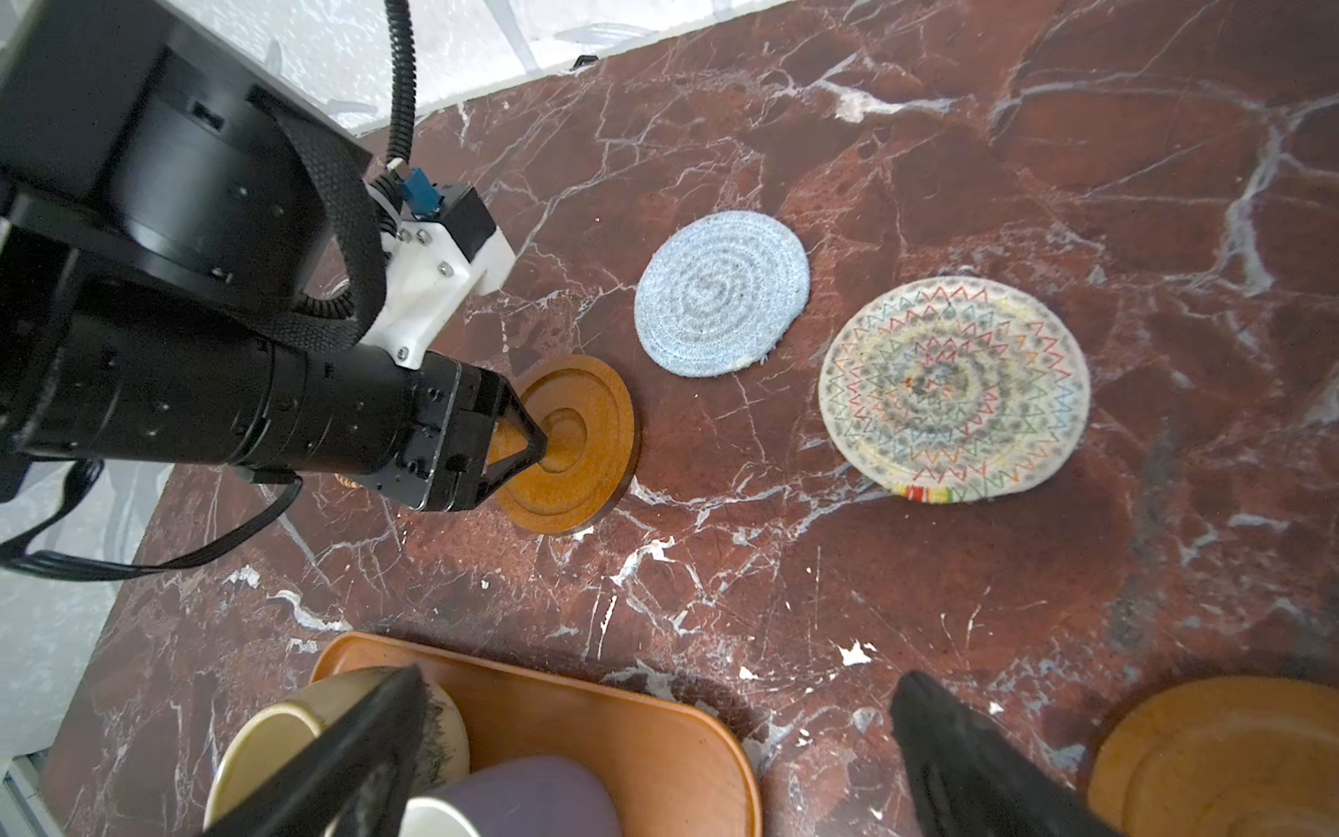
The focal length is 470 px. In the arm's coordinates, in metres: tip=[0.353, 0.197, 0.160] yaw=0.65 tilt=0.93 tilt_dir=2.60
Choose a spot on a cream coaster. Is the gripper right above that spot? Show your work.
Cream coaster: at (952, 388)
Going straight down, the gripper lands at: (787, 648)
Error right in the image ≈ 0.088 m
Error up in the image ≈ 0.105 m
Image right, in the arm's axes = (cos(yaw), sin(yaw)) = (cos(0.65), sin(0.65)) = (0.796, 0.605)
Image up, in the arm's axes = (-sin(yaw), cos(yaw)) = (-0.605, 0.796)
Move = error right · image right + error up · image up = 0.088 · (0.796, 0.605) + 0.105 · (-0.605, 0.796) = (0.007, 0.137) m
Goal = tip + move = (0.353, 0.197) + (0.007, 0.137) = (0.360, 0.334) m
Length of the move = √(0.007² + 0.137²) = 0.137 m
Lined up (within 0.02 m)? 0.137 ≥ 0.02, so no
